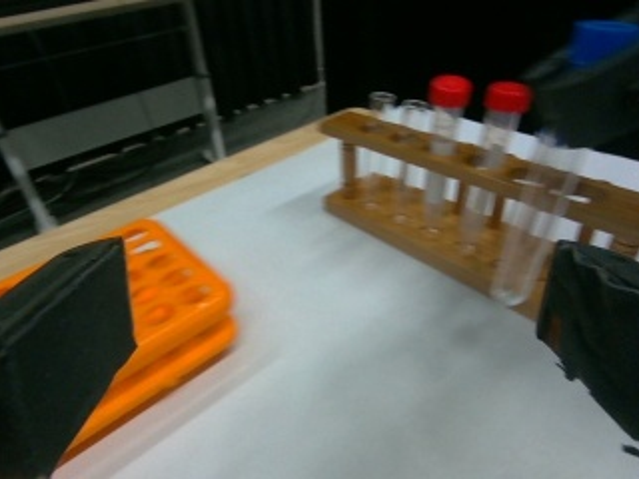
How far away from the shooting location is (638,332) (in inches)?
2.64

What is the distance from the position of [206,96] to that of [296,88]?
1.003m

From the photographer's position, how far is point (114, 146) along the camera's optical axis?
6.635 feet

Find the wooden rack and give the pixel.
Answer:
(512, 194)

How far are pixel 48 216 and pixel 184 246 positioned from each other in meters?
1.568

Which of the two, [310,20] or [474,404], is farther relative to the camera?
[310,20]

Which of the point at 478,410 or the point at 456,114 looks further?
the point at 456,114

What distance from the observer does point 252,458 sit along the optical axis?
0.714 feet

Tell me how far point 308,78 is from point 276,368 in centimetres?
259.1

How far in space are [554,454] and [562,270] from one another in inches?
7.04

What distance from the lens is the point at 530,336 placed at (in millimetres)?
273

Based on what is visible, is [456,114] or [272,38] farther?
[272,38]

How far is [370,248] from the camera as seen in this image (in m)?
0.354

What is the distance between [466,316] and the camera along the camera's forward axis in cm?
28.9

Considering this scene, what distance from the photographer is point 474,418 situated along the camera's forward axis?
0.758 ft

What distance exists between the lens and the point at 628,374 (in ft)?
0.228

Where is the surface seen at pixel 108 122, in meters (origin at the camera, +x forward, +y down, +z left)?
(1.566, -0.438, 0.790)

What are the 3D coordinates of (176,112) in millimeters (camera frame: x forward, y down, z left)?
(1733, -519, 586)
